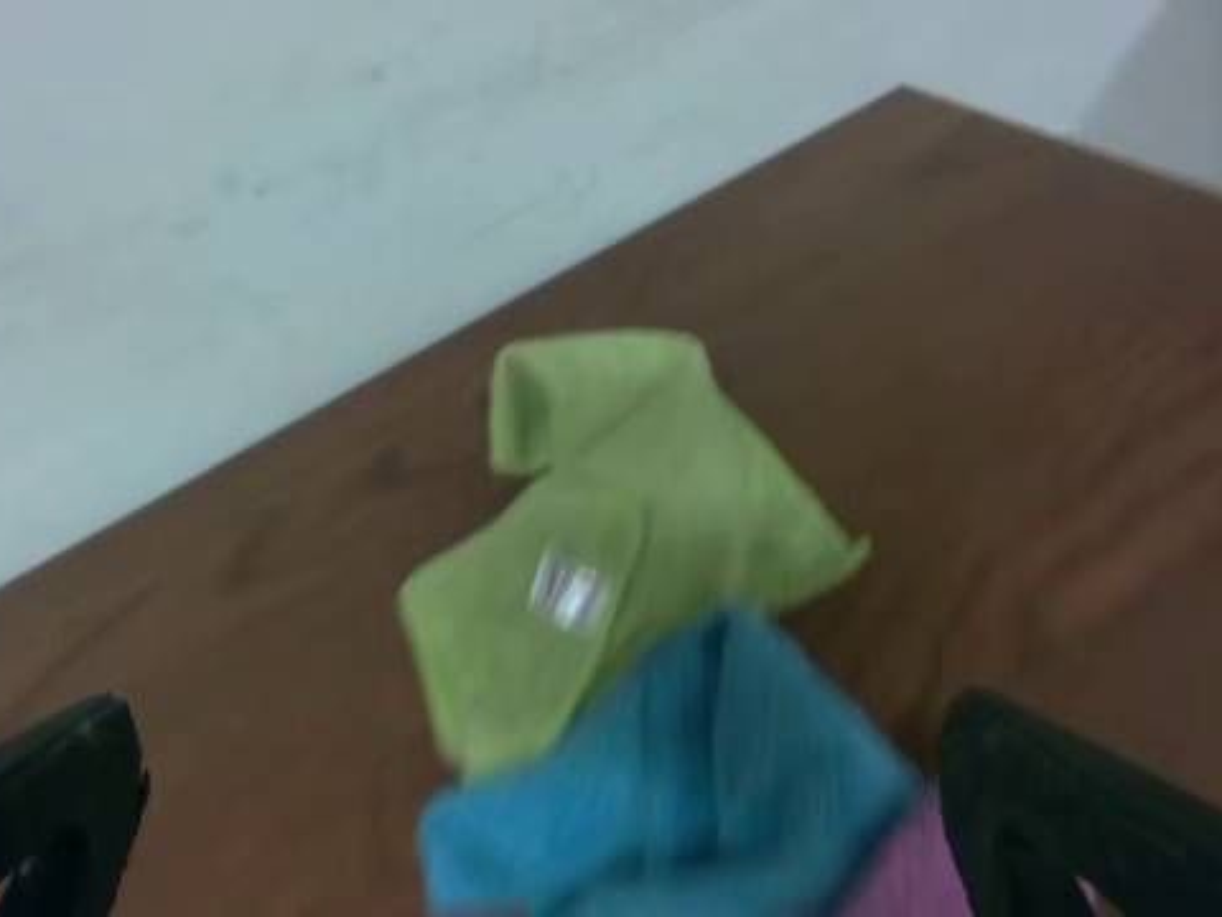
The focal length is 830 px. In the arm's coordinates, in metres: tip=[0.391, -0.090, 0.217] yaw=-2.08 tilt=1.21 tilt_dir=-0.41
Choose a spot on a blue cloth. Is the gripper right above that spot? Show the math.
Blue cloth: at (719, 790)
Going straight down, the gripper lands: below the image
Offset right in the image ≈ 0.011 m
Offset up in the image ≈ 0.070 m
Image right, in the arm's axes = (cos(yaw), sin(yaw)) = (cos(-2.08), sin(-2.08)) = (-0.487, -0.873)
Image up, in the arm's axes = (-sin(yaw), cos(yaw)) = (0.873, -0.487)
Move = offset right × image right + offset up × image up = 0.011 × (-0.487, -0.873) + 0.070 × (0.873, -0.487) = (0.056, -0.044) m
New position = tip + move = (0.391, -0.090) + (0.056, -0.044) = (0.447, -0.134) m
Length of the move = √(0.056² + (-0.044)²) = 0.071 m
Lined up (within 0.02 m)? 0.071 ≥ 0.02, so no
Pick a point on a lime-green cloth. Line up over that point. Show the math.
Lime-green cloth: at (668, 508)
Going straight down, the gripper lands: below the image
Offset right in the image ≈ 0.009 m
Offset up in the image ≈ 0.186 m
Image right, in the arm's axes = (cos(yaw), sin(yaw)) = (cos(-2.08), sin(-2.08)) = (-0.487, -0.873)
Image up, in the arm's axes = (-sin(yaw), cos(yaw)) = (0.873, -0.487)
Move = offset right × image right + offset up × image up = 0.009 × (-0.487, -0.873) + 0.186 × (0.873, -0.487) = (0.158, -0.098) m
New position = tip + move = (0.391, -0.090) + (0.158, -0.098) = (0.549, -0.188) m
Length of the move = √(0.158² + (-0.098)²) = 0.186 m
Lined up to begin with (within 0.02 m)? 0.186 ≥ 0.02, so no
